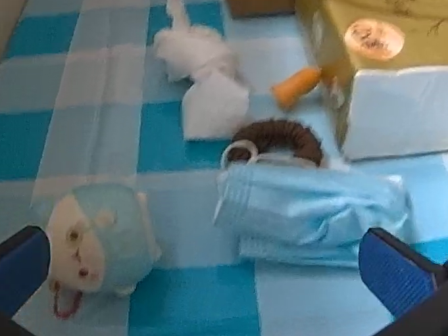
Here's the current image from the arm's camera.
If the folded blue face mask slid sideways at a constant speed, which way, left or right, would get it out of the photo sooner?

right

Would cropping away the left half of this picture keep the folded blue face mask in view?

yes

